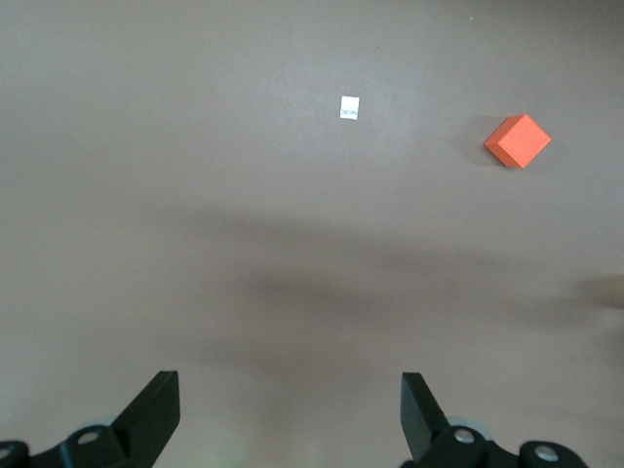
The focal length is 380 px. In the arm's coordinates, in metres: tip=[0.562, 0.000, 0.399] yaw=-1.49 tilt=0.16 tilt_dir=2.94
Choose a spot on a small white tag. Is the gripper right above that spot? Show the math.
Small white tag: at (349, 104)
Where the gripper would land: (320, 213)
Gap right in the picture ≈ 0.044 m
Gap up in the picture ≈ 0.153 m
Picture right, in the arm's axes = (cos(yaw), sin(yaw)) = (cos(-1.49), sin(-1.49)) = (0.081, -0.997)
Picture up, in the arm's axes = (-sin(yaw), cos(yaw)) = (0.997, 0.081)
Move = gap right · picture right + gap up · picture up = 0.044 · (0.081, -0.997) + 0.153 · (0.997, 0.081) = (0.156, -0.031) m
Goal = tip + move = (0.562, 0.000) + (0.156, -0.031) = (0.718, -0.031) m
Length of the move = √(0.156² + (-0.031)²) = 0.159 m
Lined up (within 0.02 m)? 0.159 ≥ 0.02, so no
